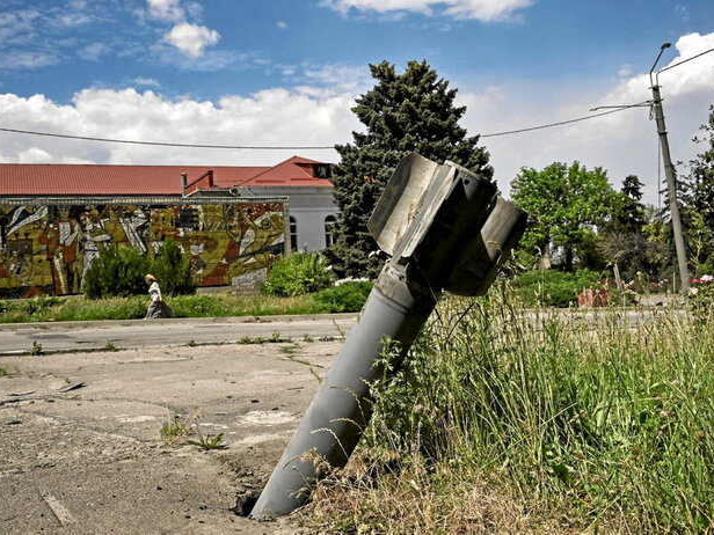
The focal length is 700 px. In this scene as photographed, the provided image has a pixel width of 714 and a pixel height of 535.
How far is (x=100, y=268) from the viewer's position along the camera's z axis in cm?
2156

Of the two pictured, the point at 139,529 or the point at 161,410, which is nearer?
the point at 139,529

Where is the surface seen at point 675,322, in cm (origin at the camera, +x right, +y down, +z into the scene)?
(184, 32, 399)

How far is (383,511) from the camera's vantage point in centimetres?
308

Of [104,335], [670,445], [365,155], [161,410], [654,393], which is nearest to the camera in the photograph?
[670,445]

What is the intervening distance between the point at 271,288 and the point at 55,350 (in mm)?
13098

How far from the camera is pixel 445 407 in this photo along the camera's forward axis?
11.5 ft

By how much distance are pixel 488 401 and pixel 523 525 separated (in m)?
0.84

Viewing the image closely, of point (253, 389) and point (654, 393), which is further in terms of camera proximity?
point (253, 389)

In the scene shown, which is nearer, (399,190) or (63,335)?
(399,190)

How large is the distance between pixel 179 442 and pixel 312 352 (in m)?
5.43

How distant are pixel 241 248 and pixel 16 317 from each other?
41.7 ft

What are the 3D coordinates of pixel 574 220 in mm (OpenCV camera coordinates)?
(16576, -3583, 53028)

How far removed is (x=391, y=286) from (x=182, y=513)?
1.46 metres

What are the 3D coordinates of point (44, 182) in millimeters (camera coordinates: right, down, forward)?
(-23066, -6299, 52557)

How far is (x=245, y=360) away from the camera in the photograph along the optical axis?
9133 millimetres

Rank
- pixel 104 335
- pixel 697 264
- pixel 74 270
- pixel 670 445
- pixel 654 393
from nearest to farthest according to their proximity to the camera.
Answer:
pixel 670 445
pixel 654 393
pixel 697 264
pixel 104 335
pixel 74 270

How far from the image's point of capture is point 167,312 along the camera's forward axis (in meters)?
17.8

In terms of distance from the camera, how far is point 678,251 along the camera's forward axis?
1761 centimetres

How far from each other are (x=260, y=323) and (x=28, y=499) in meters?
12.8

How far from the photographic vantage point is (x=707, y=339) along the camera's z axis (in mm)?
3663

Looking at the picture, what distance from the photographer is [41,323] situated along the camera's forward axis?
1633 cm

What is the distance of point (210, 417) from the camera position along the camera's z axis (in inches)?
218
